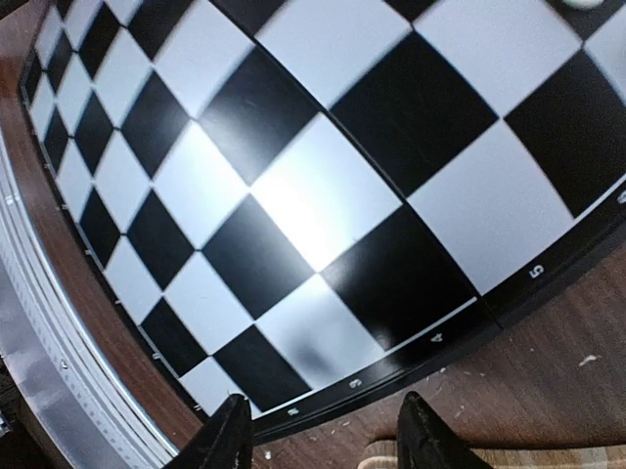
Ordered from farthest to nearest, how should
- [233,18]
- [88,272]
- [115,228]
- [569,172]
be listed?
[88,272], [115,228], [233,18], [569,172]

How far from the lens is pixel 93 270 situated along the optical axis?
0.143 m

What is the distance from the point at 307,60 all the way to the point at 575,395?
0.476 ft

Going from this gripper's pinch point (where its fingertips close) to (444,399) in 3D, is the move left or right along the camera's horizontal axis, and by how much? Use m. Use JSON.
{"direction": "right", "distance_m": 0.045}

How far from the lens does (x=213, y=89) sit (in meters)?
0.094

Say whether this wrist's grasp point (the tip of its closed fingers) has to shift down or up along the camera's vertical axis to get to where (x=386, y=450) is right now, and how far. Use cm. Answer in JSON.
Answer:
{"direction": "down", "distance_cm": 3.3}

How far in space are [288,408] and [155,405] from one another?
0.129m

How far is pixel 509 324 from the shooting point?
0.257 ft

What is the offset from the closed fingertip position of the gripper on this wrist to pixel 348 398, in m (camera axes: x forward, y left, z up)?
(0.010, -0.009, -0.001)

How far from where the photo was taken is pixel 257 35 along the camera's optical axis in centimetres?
8.5

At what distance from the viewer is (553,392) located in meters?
0.090

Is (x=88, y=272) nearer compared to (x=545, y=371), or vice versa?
(x=545, y=371)

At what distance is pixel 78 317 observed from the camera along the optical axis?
20.1cm

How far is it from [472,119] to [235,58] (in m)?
0.070

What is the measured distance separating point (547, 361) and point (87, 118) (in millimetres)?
211

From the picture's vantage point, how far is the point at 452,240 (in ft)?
0.259

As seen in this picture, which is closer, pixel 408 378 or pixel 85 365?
pixel 408 378

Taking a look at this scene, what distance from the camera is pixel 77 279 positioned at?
186mm

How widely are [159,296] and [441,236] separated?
0.358ft

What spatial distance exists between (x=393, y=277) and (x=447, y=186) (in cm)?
2.8

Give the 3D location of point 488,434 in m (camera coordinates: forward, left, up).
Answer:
(0.103, -0.067, -0.080)

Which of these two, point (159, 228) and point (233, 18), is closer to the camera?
point (233, 18)

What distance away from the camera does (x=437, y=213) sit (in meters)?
0.079

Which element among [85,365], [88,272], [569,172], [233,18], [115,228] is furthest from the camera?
[85,365]

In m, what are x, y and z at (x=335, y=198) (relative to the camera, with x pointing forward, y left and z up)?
(0.088, -0.005, 0.009)

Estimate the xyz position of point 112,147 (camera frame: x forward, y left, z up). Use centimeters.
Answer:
(11.7, 8.6, 3.6)

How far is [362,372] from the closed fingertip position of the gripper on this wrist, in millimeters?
17
